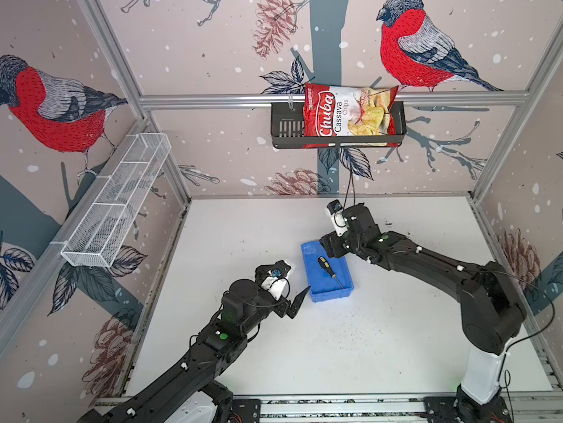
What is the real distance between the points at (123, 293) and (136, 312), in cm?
9.3
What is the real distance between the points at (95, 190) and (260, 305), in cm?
49.9
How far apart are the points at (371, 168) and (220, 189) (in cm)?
61.4
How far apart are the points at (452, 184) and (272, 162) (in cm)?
72.6
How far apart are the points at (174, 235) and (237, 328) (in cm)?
70.8
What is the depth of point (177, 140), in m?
1.077
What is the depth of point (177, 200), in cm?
124.3
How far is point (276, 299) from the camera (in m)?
0.705
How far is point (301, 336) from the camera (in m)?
0.877
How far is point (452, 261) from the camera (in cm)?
56.5
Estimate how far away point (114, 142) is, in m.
0.872
